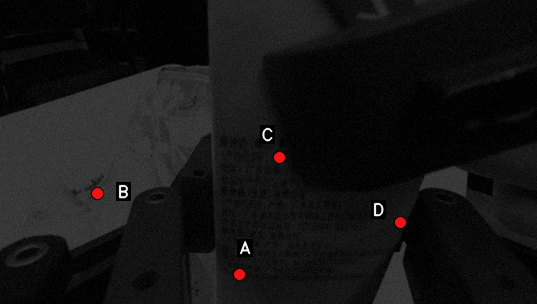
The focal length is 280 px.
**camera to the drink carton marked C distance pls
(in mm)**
61 mm

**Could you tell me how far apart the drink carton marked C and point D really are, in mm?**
37 mm

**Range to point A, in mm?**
76 mm

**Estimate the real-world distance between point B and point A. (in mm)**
175 mm

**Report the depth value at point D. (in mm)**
70 mm

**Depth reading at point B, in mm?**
203 mm

